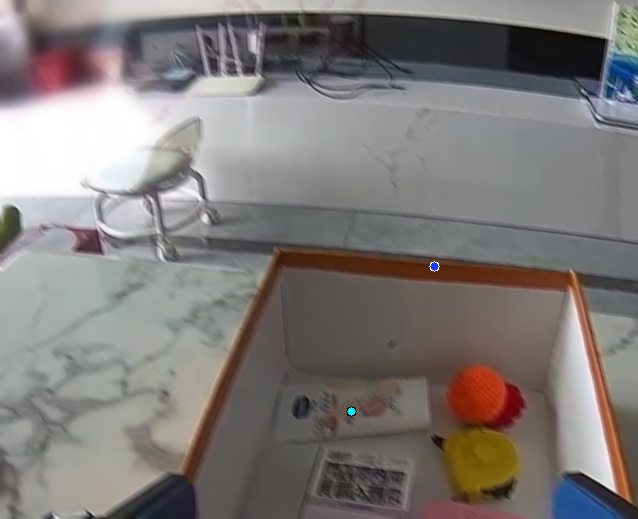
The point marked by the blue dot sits 42.8 centimetres from the camera.
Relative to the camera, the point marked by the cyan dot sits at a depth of 43.8 centimetres.
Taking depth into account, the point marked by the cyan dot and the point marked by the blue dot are 12.0 centimetres apart.
